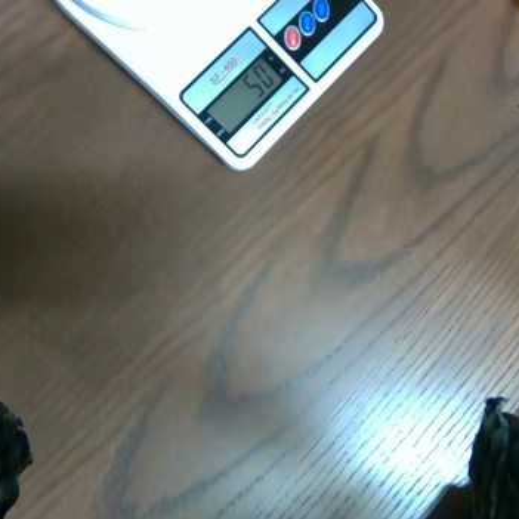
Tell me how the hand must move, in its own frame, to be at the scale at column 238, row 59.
Left by 0.9 centimeters / up by 5.6 centimeters / forward by 26.2 centimeters.
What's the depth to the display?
Roughly 30.6 centimeters.
